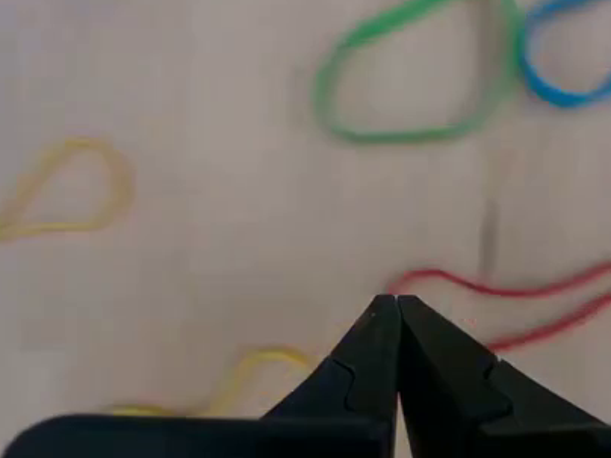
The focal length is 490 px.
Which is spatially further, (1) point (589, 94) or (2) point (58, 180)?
(2) point (58, 180)

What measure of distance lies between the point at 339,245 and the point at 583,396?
8.8 cm

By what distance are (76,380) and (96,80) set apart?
100mm

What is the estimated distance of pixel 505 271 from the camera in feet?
0.485

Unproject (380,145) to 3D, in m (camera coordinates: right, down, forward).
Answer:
(0.024, -0.026, 0.154)

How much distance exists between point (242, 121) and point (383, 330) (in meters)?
0.097

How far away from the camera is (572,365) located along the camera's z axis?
145 millimetres

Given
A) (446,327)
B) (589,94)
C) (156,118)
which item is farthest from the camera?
(156,118)

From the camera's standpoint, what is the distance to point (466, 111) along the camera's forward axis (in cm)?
15.0

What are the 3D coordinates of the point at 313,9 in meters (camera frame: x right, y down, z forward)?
(0.003, -0.070, 0.157)

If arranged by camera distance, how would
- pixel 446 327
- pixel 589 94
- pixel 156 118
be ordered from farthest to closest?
pixel 156 118 > pixel 589 94 > pixel 446 327

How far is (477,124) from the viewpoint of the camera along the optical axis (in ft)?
0.490

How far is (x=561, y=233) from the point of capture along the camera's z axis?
14.5cm

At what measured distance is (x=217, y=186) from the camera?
16.1 cm

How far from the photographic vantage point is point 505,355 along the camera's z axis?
0.484 ft

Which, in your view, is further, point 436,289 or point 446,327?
point 436,289

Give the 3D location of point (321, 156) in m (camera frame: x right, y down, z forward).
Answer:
(0.005, -0.023, 0.156)

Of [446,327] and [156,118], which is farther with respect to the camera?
[156,118]

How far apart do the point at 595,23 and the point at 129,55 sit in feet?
0.486

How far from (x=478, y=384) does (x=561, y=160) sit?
10.7cm

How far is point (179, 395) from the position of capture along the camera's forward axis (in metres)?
0.161

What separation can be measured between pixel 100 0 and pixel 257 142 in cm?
7.2

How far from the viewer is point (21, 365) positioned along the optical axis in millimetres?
169
